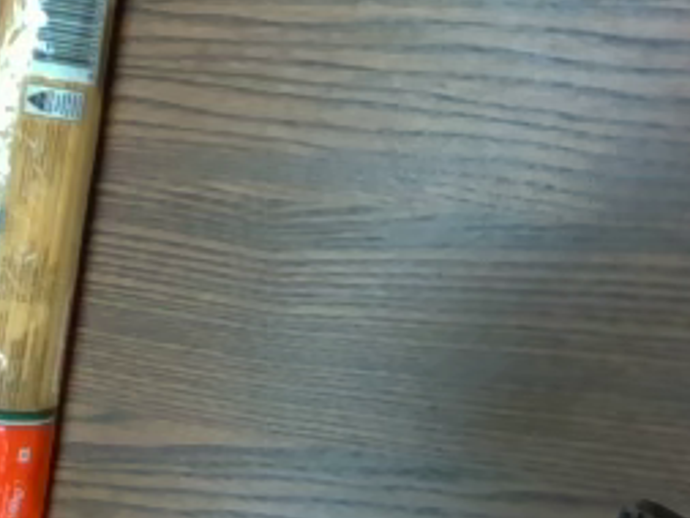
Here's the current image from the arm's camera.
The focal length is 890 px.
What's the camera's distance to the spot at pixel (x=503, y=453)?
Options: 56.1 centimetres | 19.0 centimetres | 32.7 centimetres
32.7 centimetres
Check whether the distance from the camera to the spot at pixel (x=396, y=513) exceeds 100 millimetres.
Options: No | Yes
Yes
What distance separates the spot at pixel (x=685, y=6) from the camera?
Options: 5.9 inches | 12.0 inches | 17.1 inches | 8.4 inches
12.0 inches
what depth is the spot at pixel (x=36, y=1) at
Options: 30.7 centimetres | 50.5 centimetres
30.7 centimetres
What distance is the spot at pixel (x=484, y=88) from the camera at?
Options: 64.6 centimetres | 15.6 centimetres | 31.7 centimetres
31.7 centimetres
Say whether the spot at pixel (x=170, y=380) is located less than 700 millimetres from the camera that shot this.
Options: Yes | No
Yes
